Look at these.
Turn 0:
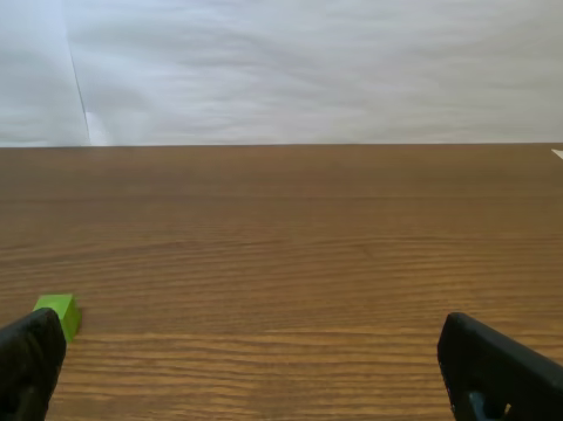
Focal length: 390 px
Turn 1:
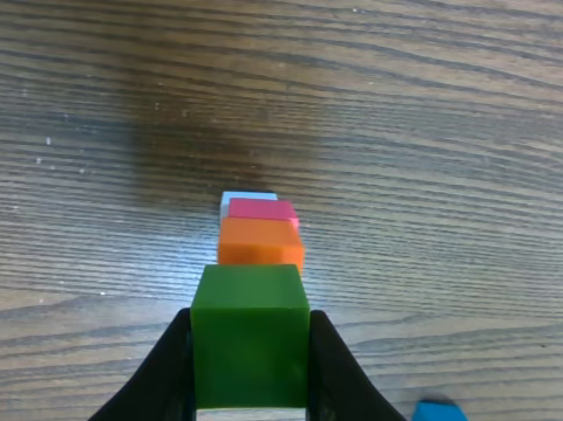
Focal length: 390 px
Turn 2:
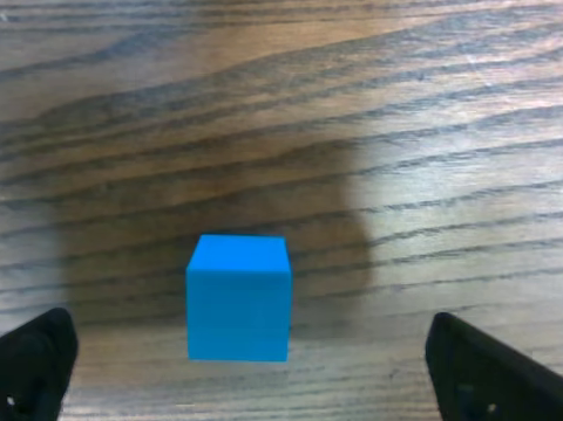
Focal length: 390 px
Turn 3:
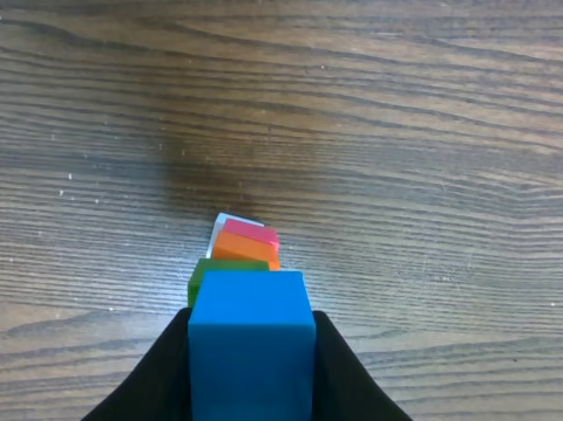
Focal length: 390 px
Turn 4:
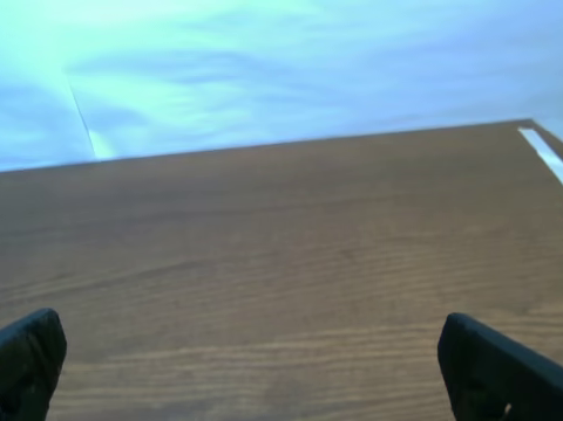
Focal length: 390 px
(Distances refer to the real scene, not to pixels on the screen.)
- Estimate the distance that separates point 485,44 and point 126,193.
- roughly 61.2cm
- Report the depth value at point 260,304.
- The depth is 43.1cm.
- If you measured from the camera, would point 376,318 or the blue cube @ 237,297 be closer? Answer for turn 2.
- The blue cube @ 237,297 is nearer.
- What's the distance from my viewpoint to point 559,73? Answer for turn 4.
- I'd say 69.6cm.
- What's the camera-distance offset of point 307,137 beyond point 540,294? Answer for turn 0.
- It's 26.7cm farther away.
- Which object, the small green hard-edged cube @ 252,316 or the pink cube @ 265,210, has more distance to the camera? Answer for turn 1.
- I'd go with the pink cube.
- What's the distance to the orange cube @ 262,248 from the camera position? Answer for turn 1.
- Looks like 12.4cm.
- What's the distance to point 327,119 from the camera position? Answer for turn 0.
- It's roughly 62.2cm from the lens.
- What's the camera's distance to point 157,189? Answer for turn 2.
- Its depth is about 11.0cm.
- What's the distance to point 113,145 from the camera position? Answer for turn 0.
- I'd estimate 60.5cm.
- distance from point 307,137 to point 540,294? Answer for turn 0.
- Somewhere around 38.4cm.
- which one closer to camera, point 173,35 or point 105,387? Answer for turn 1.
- Point 173,35 is the nearer one.
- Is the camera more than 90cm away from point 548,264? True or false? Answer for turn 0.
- False.
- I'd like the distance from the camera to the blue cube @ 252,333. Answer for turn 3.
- 8.0cm, roughly.
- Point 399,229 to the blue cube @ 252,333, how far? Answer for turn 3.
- I get 16.5cm.
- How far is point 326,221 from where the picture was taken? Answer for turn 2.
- About 11.6cm from the camera.
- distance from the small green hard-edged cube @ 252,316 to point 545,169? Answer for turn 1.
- Somewhere around 18.4cm.
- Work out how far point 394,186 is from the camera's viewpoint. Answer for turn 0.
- The camera is 53.0cm from point 394,186.
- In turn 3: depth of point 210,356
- It's 7.9cm away.
